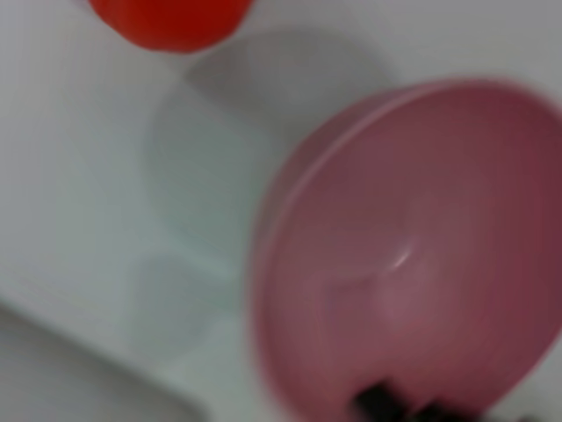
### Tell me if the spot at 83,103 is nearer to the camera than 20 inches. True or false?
True.

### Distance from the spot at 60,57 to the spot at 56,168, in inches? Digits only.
2.0

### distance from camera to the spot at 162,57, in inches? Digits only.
9.1

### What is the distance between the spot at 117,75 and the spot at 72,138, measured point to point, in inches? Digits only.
1.4

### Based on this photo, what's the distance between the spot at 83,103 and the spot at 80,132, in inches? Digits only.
0.5

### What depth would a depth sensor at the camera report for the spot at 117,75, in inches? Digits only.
9.2

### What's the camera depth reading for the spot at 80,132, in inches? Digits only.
9.5

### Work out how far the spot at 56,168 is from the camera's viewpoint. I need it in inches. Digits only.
9.8

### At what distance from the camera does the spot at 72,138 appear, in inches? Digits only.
9.5

